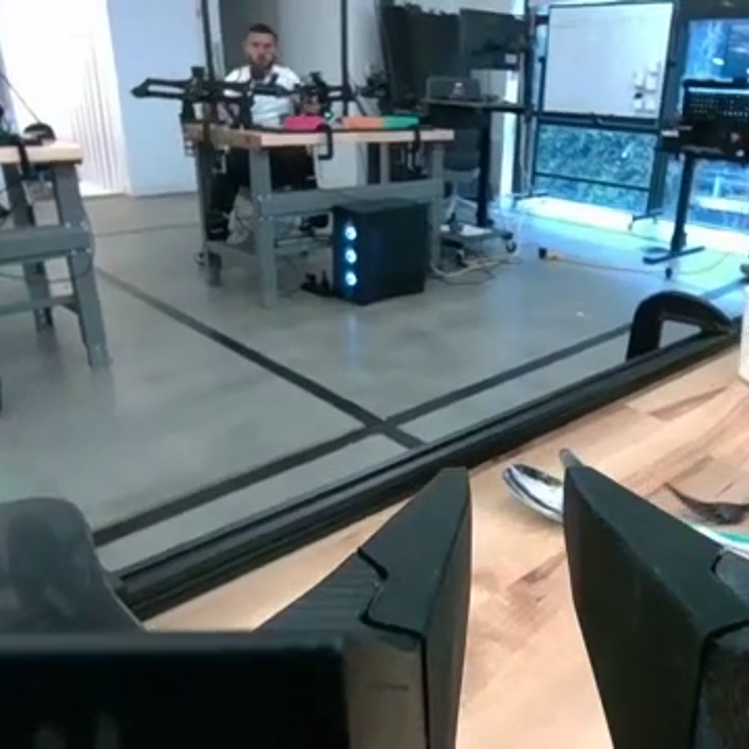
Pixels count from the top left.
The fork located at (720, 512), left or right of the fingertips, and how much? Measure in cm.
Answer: right: 15
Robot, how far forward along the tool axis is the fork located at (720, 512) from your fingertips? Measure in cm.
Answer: 27
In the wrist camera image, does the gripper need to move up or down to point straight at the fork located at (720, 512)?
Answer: down
